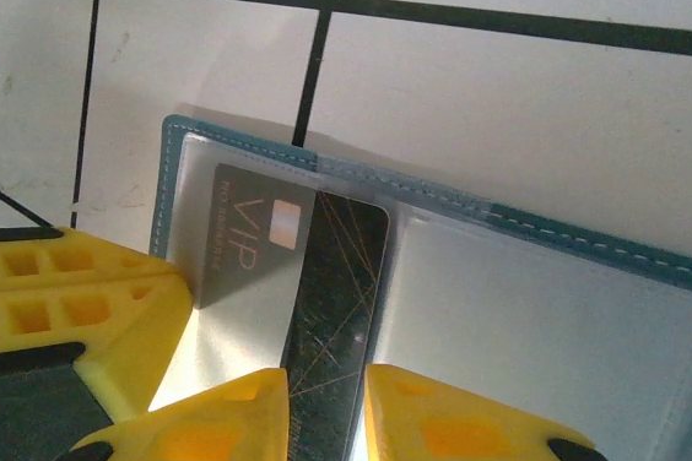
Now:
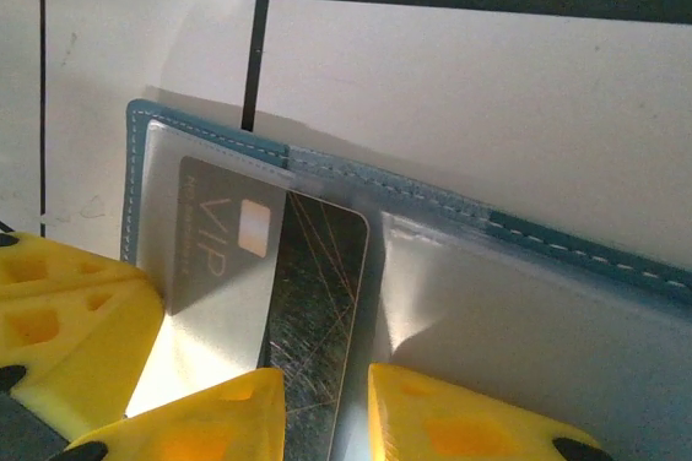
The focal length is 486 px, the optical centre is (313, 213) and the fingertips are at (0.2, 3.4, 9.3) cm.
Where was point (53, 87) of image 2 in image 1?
[96, 88]
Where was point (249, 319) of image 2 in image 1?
[278, 305]
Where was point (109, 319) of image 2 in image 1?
[152, 307]
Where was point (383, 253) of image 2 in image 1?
[402, 239]
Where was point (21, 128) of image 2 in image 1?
[58, 124]
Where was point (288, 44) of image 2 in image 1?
[347, 55]
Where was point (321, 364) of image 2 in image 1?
[345, 341]
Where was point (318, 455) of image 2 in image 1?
[341, 425]
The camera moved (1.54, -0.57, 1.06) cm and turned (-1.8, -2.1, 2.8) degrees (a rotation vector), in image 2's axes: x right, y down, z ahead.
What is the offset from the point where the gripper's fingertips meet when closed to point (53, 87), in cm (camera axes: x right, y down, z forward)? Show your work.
Match in image 1: (96, 88)
Lens distortion: small
Corrected for the turn = (96, 88) rotated by (1.8, 2.1, -2.8) degrees = (109, 84)
Disparity in x = 109 - 53 = 56 px
Pixels from centre = 109 - 313 = -204 px
Depth = (focal length * move right - pixels from centre * move ahead) / disparity = (486 * 1.54 - (-204) * 1.06) / 56 = (748.44 - (-216.24)) / 56 = 964.68 / 56 = 17.2 cm
Right of the camera = (x - centre x) * depth / focal length = (53 - 313) * 17.2 / 486 = -9.2 cm
Down from the camera = (y - centre y) * depth / focal length = (87 - 213) * 17.2 / 486 = -4.5 cm
Offset = (right, down, depth) - fingertips = (-9.2, -4.5, 17.2) - (0.2, 3.4, 9.3) = (-9.4, -7.9, 7.9) cm
Between the fingers? no
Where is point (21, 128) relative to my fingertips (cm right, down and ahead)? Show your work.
Match in image 1: (58, 124)
Lens distortion: small
Corrected for the turn = (58, 124) rotated by (1.8, 2.1, -2.8) degrees = (75, 122)
Disparity in x = 75 - 21 = 54 px
Pixels from centre = 75 - 313 = -238 px
Depth = (focal length * move right - pixels from centre * move ahead) / disparity = (486 * 1.54 - (-238) * 1.06) / 54 = (748.44 - (-252.28)) / 54 = 1000.72 / 54 = 18.5 cm
Right of the camera ≈ -11.3 cm
Down from the camera ≈ -3.3 cm
Offset = (right, down, depth) - fingertips = (-11.3, -3.3, 18.5) - (0.2, 3.4, 9.3) = (-11.5, -6.7, 9.2) cm
Between the fingers? no
